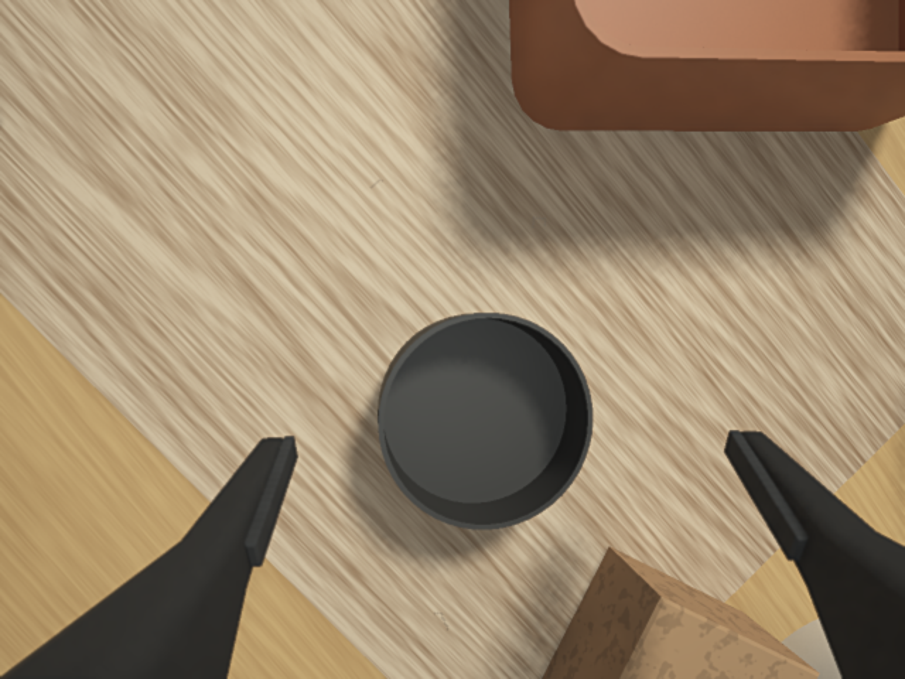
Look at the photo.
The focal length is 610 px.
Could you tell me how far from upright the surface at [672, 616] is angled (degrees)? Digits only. 89
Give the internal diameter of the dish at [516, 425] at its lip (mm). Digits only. 51
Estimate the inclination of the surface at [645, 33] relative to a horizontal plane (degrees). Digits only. 0
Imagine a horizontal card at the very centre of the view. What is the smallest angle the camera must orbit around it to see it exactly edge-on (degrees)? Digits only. 82
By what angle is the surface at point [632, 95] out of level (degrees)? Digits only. 90
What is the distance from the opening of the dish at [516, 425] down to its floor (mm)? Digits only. 17
